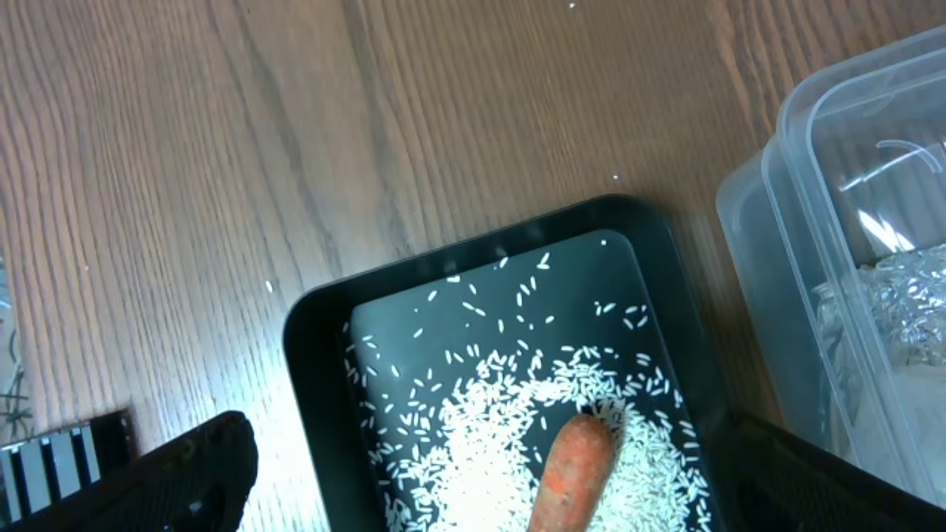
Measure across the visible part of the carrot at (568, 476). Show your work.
Real span ≈ 2.7 cm
Endpoints: (546, 468), (601, 489)
Apparent span = √((601 - 546)² + (489 - 468)²) = 59 px
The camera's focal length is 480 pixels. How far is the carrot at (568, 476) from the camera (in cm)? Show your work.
Depth = focal length × real span / apparent span = 480 × 2.7 / 59 = 22.0 cm
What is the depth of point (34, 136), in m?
0.303
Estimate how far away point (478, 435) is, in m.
0.252
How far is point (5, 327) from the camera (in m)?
0.296
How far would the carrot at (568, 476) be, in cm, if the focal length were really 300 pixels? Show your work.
Depth = focal length × real span / apparent span = 300 × 2.7 / 59 = 13.7 cm
